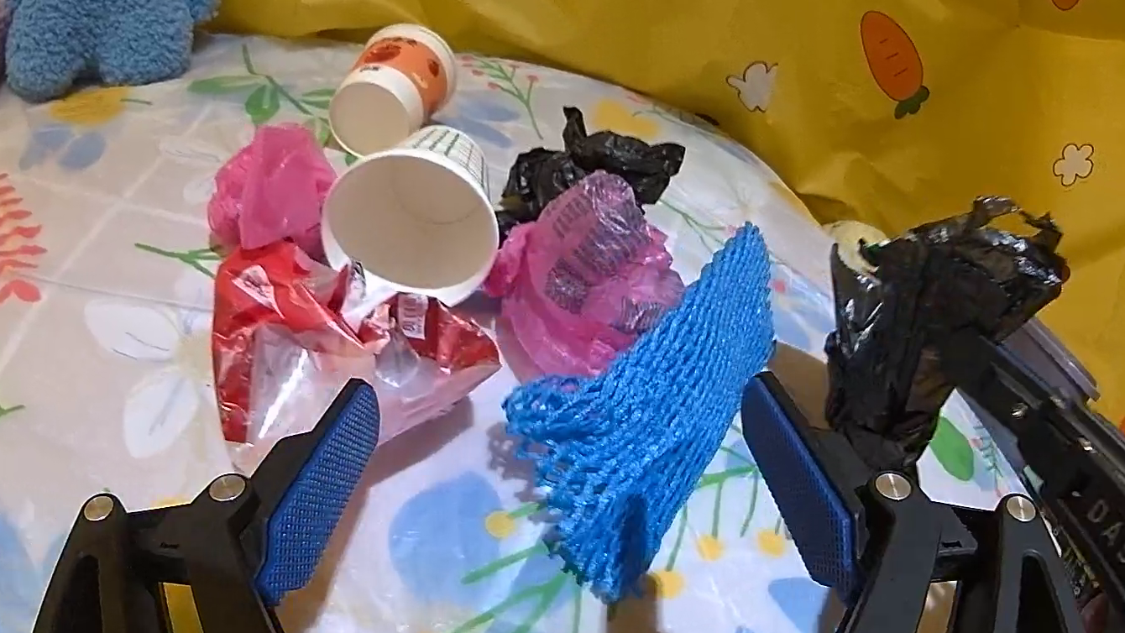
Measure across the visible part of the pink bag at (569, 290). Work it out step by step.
True size: about 6.6 cm
Edge pixels: (512, 332), (655, 229)
Apparent size = sqrt((655 - 512)^2 + (332 - 229)^2) = 176 px
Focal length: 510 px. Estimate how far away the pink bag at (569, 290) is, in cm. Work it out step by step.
Distance from the camera = focal length * true size / apparent size = 510 * 6.6 / 176 = 19.1 cm
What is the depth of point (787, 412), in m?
0.091
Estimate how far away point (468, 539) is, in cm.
13.4
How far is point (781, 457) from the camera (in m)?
0.088
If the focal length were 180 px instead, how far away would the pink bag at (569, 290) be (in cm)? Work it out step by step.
Distance from the camera = focal length * true size / apparent size = 180 * 6.6 / 176 = 6.8 cm
